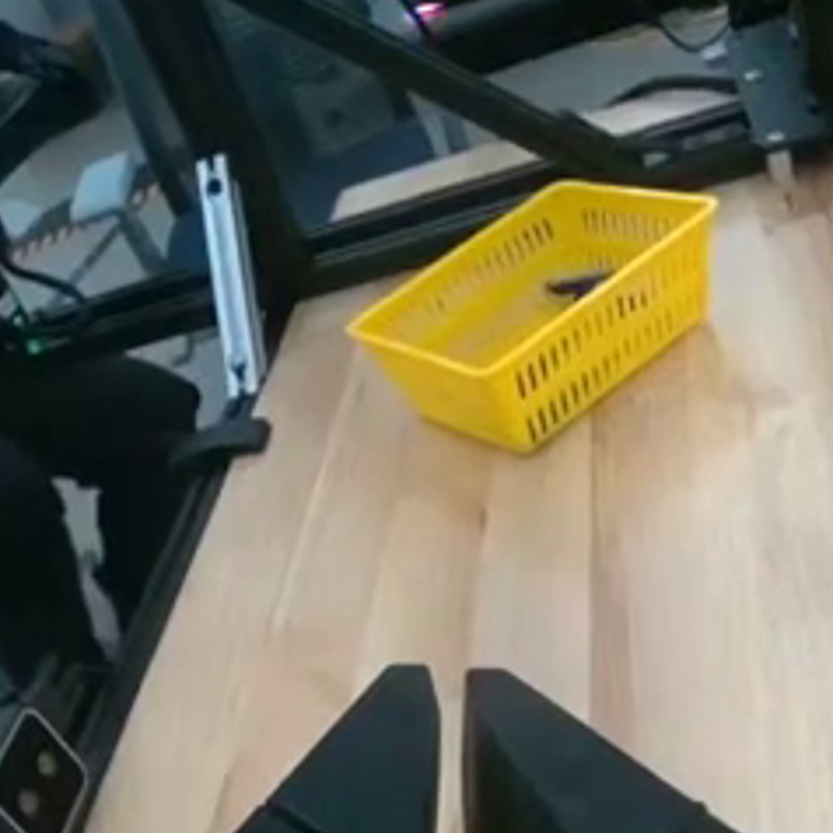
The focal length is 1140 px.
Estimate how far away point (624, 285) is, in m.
0.499
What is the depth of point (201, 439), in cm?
62.7
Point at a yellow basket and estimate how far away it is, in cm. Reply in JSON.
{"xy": [509, 365], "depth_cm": 47.6}
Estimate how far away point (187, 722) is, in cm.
45.7
